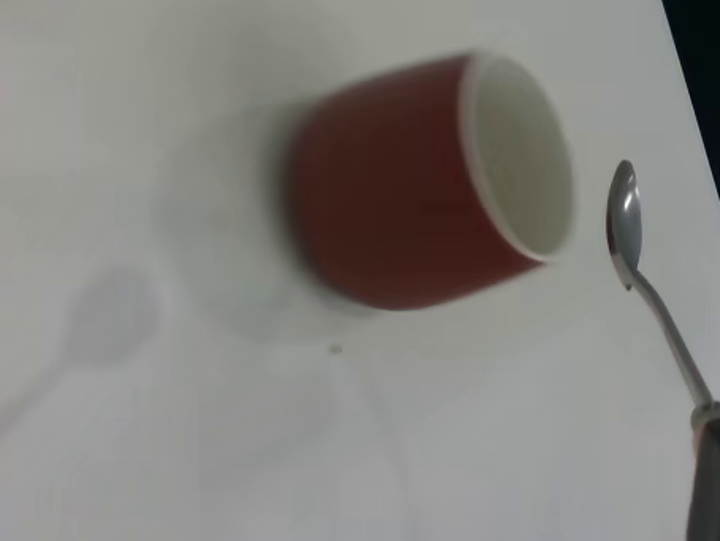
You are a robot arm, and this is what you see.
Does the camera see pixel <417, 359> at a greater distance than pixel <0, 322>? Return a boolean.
True
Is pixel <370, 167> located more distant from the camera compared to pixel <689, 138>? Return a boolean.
False
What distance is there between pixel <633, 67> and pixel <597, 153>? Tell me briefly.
That's roughly 11.4 centimeters.
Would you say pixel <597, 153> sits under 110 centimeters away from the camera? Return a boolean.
True
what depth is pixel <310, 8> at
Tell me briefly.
It's roughly 41.4 centimeters from the lens.
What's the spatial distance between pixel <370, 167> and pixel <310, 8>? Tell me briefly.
I'd say 10.0 centimeters.
